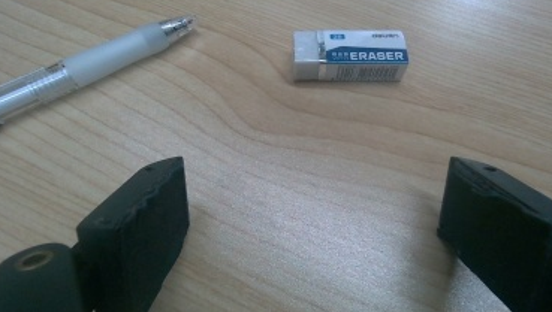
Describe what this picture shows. A pen and a boxy eraser in a printed sleeve lie on a light wooden surface, with two dark gripper jaws in the foreground.
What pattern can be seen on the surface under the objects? Wavy wood grain
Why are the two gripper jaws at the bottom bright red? The gripper jaws are not red; they are black or very dark.
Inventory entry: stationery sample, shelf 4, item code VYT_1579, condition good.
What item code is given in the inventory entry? The item code is VYT_1579.
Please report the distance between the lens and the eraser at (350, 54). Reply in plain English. Depth: 122 millimeters.
